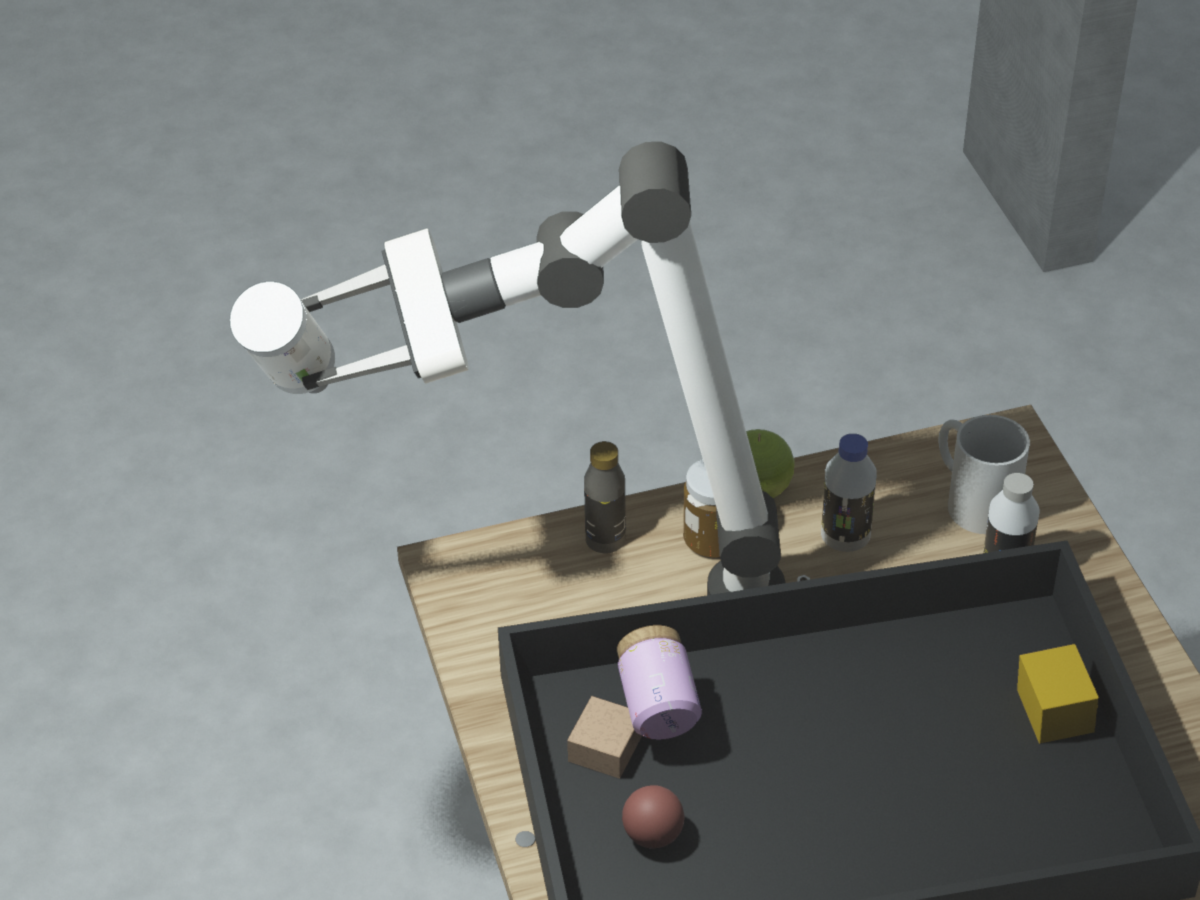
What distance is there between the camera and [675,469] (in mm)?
3691

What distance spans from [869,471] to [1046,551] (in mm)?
201

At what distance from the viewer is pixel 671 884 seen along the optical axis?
2287 millimetres

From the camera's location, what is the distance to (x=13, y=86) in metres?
4.420

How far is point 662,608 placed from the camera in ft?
8.004

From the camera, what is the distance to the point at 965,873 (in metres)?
2.291

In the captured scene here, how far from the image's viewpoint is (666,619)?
245.0 cm

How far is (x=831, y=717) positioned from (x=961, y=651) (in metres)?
0.164

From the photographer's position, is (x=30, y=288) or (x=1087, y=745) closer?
(x=1087, y=745)

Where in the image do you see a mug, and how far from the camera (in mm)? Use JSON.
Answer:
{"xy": [981, 465], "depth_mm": 2541}

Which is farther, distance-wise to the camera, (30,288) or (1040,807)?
(30,288)

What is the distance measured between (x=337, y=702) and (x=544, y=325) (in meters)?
0.837

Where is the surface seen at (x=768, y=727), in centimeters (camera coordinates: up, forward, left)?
(-27.9, 242.0, -17.0)

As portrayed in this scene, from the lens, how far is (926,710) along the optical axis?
2433 mm

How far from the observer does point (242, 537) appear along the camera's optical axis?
360.0 cm

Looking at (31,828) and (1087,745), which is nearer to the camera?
(1087,745)

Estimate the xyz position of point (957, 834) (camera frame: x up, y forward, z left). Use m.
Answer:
(-0.371, 2.324, -0.345)

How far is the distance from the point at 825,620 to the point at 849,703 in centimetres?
10.1
